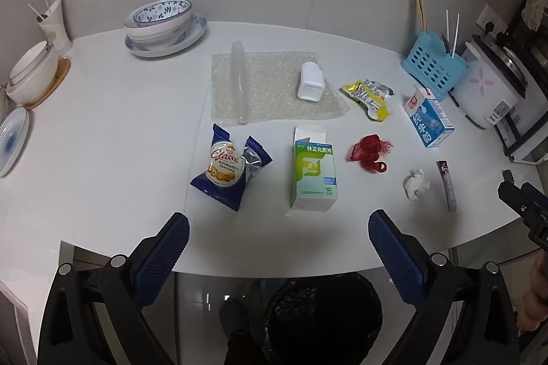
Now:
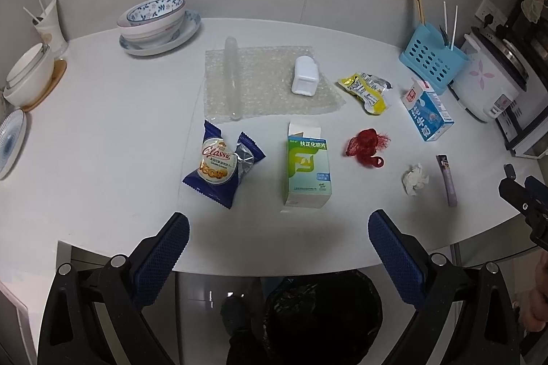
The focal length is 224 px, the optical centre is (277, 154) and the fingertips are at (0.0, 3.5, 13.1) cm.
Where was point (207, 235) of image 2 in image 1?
[211, 236]
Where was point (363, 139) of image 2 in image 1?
[366, 145]
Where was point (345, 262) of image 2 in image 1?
[347, 265]
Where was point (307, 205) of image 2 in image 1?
[313, 208]
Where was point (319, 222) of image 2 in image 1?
[324, 225]
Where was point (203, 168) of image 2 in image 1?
[212, 171]
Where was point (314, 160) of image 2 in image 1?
[320, 165]
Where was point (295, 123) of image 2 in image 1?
[301, 128]
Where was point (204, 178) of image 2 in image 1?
[212, 180]
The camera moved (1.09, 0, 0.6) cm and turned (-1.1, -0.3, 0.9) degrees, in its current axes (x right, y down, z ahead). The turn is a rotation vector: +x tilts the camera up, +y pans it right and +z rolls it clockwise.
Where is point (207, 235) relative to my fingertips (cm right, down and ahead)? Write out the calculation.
In image 1: (211, 236)
Lens distortion: too large to triangulate
Depth by eye ≈ 24.3 cm
Right of the camera ≈ -8.3 cm
Down from the camera ≈ 9.5 cm
Offset = (right, down, depth) - fingertips = (-8.3, 9.5, 24.3) - (0.0, 3.5, 13.1) = (-8.3, 6.0, 11.2) cm
Is that point where the fingertips would close? no
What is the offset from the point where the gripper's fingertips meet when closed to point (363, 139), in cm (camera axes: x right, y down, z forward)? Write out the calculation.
In image 1: (366, 145)
Lens distortion: small
Corrected for the turn = (366, 145) rotated by (1.1, 0.3, -0.9) degrees = (367, 139)
Disparity in x = 367 - 363 = 4 px, too small to triangulate
Depth by eye ≈ 32.9 cm
Right of the camera ≈ 13.3 cm
Down from the camera ≈ -2.4 cm
Offset = (right, down, depth) - fingertips = (13.3, -2.4, 32.9) - (0.0, 3.5, 13.1) = (13.3, -5.9, 19.8) cm
Is that point where the fingertips would close? no
